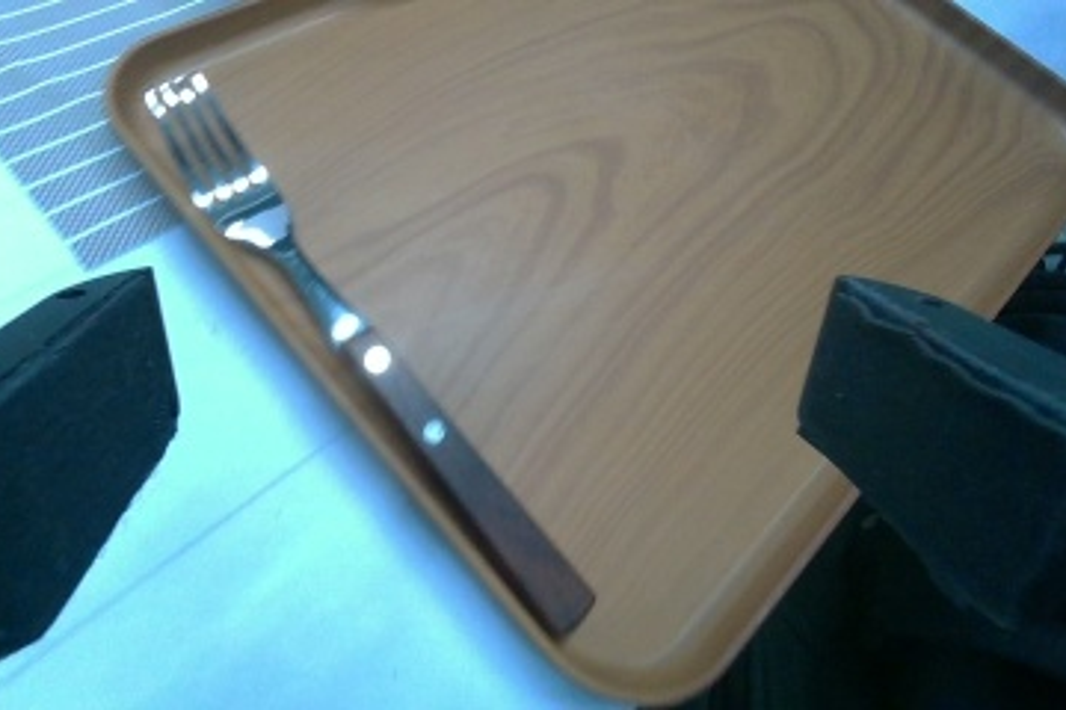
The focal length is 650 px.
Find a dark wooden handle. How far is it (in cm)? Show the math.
Pixel: (537, 572)
Endpoints: (346, 342), (578, 623)
Apparent size = sqrt((578 - 346)^2 + (623 - 342)^2) = 364 px
True size ≈ 10.1 cm
Depth = focal length * true size / apparent size = 650 * 10.1 / 364 = 18.0 cm
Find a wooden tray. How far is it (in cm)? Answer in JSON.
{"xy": [593, 178], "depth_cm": 24.0}
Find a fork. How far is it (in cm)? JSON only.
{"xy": [232, 190], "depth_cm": 20.9}
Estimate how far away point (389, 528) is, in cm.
17.6
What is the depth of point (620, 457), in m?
0.193
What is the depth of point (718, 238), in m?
0.238
